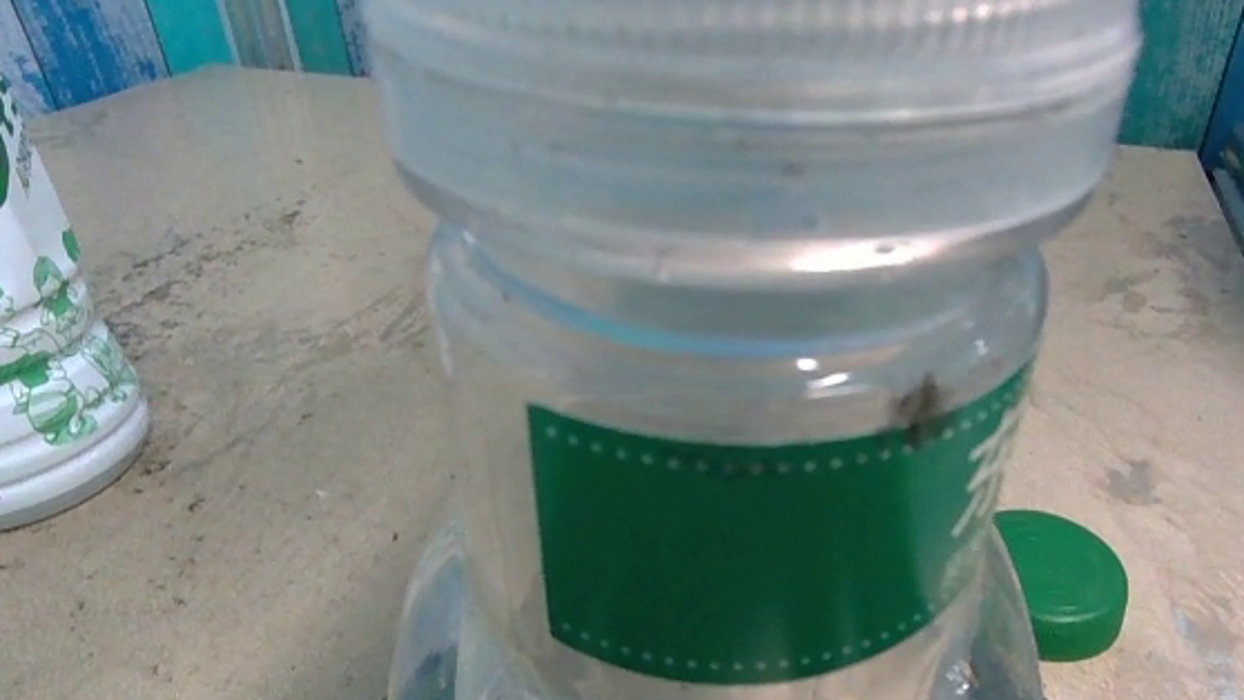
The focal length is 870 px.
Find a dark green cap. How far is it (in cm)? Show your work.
Location: (1068, 571)
Endpoints: (1049, 513), (1095, 655)
Span in pixels = √((1095 − 1049)² + (655 − 513)²) = 149 px
Actual span ≈ 3.6 cm
Distance = focal length × actual span ÷ span in pixels = 870 × 3.6 ÷ 149 = 21.0 cm
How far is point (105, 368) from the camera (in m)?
0.240
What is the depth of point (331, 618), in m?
0.207
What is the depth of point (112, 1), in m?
0.611
